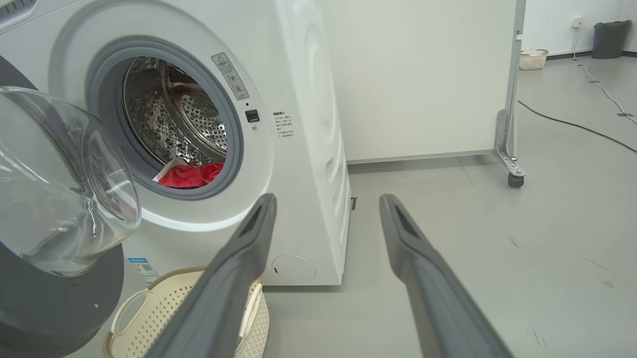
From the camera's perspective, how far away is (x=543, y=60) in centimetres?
200.5

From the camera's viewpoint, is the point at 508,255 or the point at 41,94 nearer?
the point at 41,94

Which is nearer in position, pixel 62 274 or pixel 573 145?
pixel 62 274

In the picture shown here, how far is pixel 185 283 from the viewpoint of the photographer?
609mm

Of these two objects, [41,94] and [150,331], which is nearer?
[41,94]

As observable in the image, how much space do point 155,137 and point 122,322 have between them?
0.40 metres

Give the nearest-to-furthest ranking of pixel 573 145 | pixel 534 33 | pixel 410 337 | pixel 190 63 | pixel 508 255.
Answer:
pixel 190 63, pixel 410 337, pixel 508 255, pixel 573 145, pixel 534 33

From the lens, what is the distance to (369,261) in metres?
0.70

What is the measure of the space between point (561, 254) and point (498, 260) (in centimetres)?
13.9

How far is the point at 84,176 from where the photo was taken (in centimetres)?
35.9

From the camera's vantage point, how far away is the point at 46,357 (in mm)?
266

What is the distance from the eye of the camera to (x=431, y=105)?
916 millimetres

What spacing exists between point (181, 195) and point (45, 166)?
25.5 cm

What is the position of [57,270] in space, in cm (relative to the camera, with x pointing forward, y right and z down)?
(31.0, -31.8, 11.2)

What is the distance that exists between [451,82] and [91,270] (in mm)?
1019

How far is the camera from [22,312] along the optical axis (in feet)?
0.79

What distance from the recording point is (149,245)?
64.7 centimetres

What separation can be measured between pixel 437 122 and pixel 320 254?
66.6 cm

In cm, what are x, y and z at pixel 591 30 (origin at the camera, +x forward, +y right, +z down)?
(202.7, 220.3, -120.2)

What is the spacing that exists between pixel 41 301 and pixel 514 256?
84.2 cm

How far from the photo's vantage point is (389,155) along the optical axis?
3.432ft

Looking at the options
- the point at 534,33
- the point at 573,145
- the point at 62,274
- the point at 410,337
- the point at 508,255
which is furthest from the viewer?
the point at 534,33

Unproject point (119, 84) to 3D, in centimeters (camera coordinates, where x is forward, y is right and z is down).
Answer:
(52.0, -40.1, -19.1)
